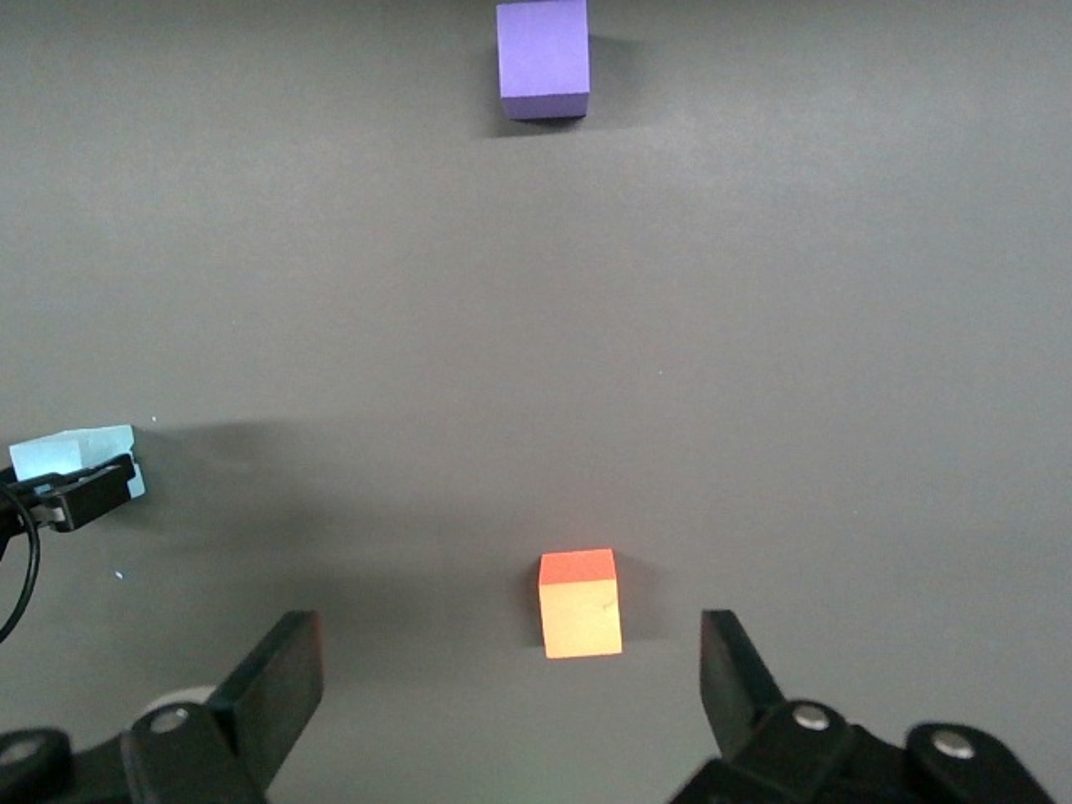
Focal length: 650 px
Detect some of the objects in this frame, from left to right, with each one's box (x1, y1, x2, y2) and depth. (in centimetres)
light blue cube: [10, 425, 146, 497]; 50.4 cm
purple cube: [497, 0, 590, 121]; 43.7 cm
orange cube: [539, 549, 623, 658]; 50.3 cm

